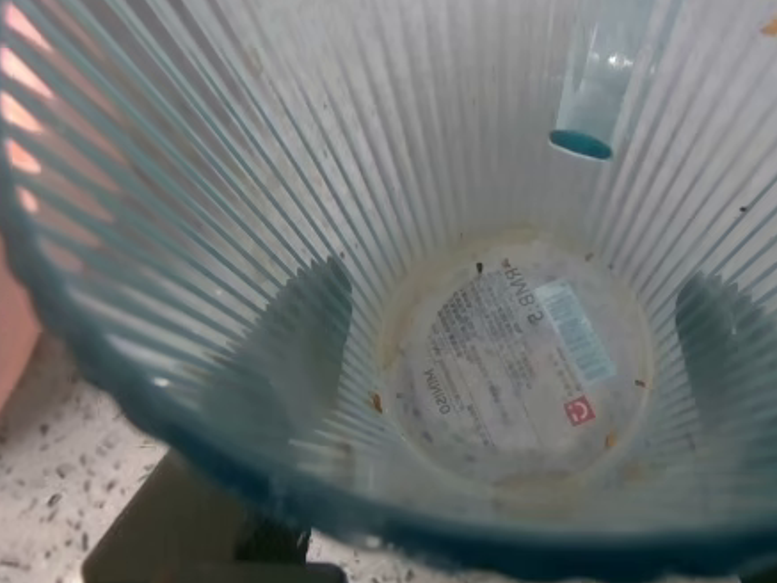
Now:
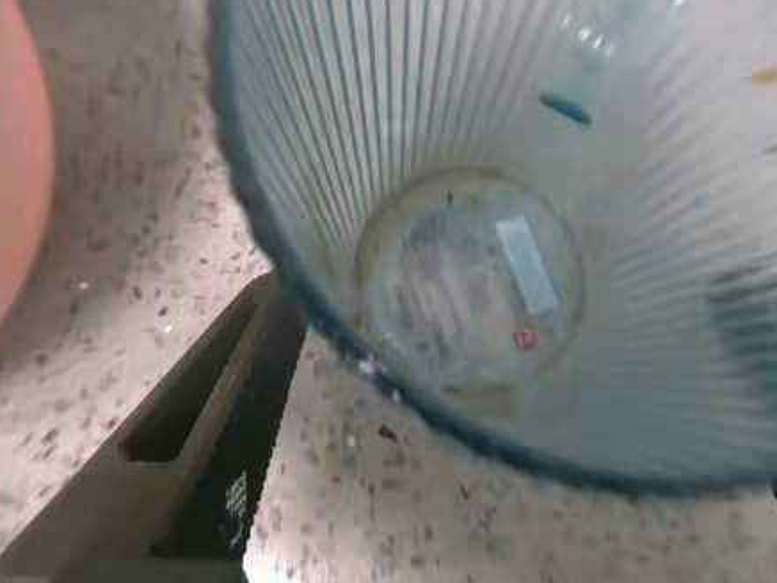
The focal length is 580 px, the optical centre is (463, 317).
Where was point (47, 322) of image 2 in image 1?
[47, 394]
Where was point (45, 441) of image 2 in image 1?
[48, 506]
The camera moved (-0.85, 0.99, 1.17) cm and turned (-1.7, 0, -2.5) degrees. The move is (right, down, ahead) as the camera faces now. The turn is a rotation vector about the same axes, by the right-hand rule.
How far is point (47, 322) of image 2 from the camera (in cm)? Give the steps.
Same point in image 1: (47, 394)
Lens distortion: small
Corrected for the turn = (47, 394) rotated by (1.7, 0, 2.5) degrees = (46, 358)
Parallax in y = 358 − 322 = 36 px
Pixels from centre = 358 − 317 = 41 px
Depth = (focal length × move down − pixels from centre × move ahead) ÷ parallax = (580 × 0.99 − 41 × 1.17) ÷ 36 = (574.2 − 47.97) ÷ 36 = 526.23 ÷ 36 = 14.6 cm
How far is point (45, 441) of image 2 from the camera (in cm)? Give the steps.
Same point in image 1: (48, 506)
Lens distortion: small
Corrected for the turn = (48, 506) rotated by (1.7, 0, 2.5) degrees = (44, 469)
Parallax in y = 469 − 441 = 28 px
Pixels from centre = 469 − 317 = 152 px
Depth = (focal length × move down − pixels from centre × move ahead) ÷ parallax = (580 × 0.99 − 152 × 1.17) ÷ 28 = (574.2 − 177.84) ÷ 28 = 396.36 ÷ 28 = 14.2 cm
